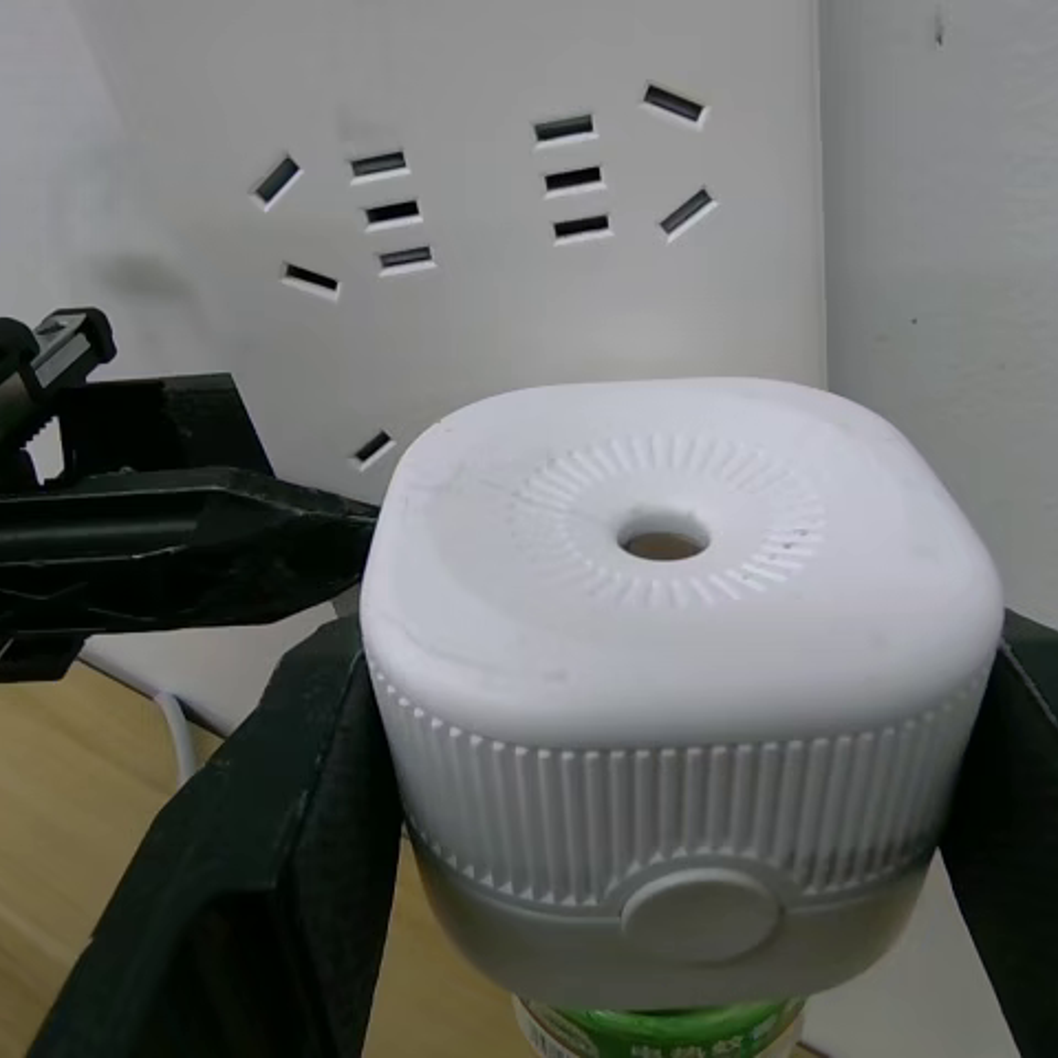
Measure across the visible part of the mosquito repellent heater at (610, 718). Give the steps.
Real size ≈ 5.0 cm
Opposite edges: (382, 718), (977, 718)
Apparent size = 977 − 382 = 595 px
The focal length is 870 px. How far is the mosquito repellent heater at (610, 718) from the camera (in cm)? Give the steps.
Distance = focal length × real size ÷ apparent size = 870 × 5.0 ÷ 595 = 7.3 cm
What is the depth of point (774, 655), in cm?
6.6
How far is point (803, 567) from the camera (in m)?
0.074
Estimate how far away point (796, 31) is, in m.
0.095
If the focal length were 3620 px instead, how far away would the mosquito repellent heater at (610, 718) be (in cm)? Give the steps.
Distance = focal length × real size ÷ apparent size = 3620 × 5.0 ÷ 595 = 30.4 cm
